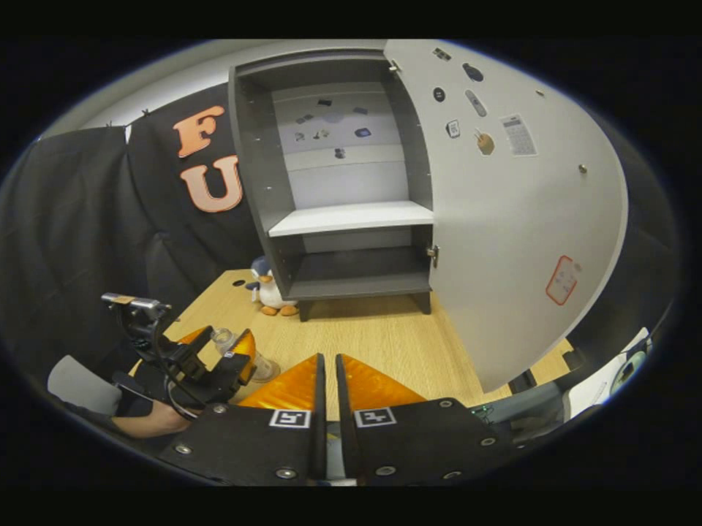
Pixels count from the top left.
**Question:** Would the spot at (222, 366) be farther from the viewpoint than the spot at (269, 348)? Format: JSON
**Answer:** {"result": false}

**Question:** Would the spot at (187, 196) be farther from the viewpoint than the spot at (300, 148)? Format: JSON
**Answer:** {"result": true}

**Question:** Would the spot at (297, 128) be farther from the viewpoint than the spot at (432, 359)? Format: JSON
**Answer:** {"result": true}

**Question:** how about the spot at (308, 331), is it farther than 0.34m from the camera
Format: JSON
**Answer:** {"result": true}

**Question:** How far would I have to move to get from the spot at (432, 359) to the spot at (308, 331) in a straight line, in m? Format: JSON
**Answer:** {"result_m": 0.378}

